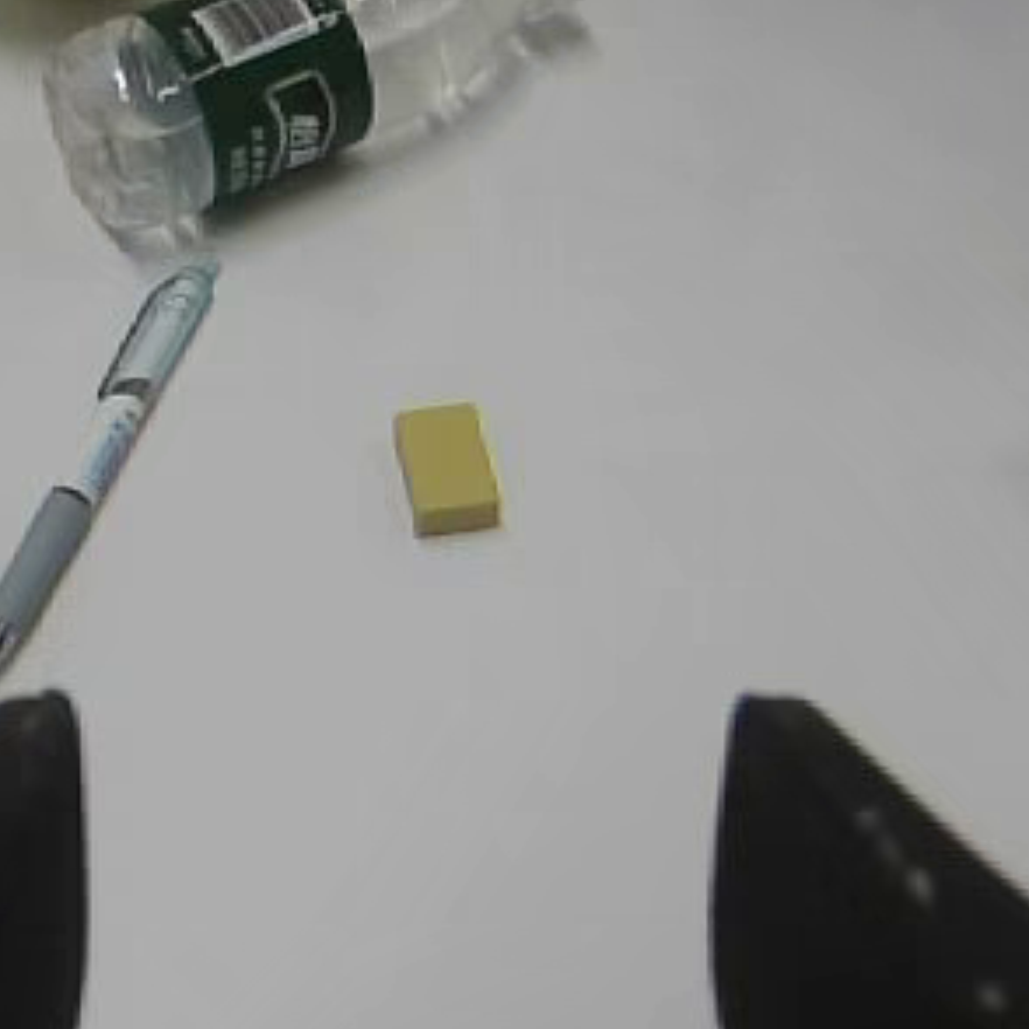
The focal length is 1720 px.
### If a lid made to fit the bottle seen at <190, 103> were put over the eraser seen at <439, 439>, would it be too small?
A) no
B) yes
A)

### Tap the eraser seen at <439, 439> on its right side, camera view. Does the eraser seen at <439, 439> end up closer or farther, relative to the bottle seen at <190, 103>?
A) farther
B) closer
B)

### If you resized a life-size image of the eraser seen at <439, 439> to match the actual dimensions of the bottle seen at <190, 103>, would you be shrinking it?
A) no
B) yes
A)

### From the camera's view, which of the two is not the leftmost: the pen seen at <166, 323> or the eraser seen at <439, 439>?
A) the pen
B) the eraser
B)

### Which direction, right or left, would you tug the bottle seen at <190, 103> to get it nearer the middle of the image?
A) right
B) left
A)

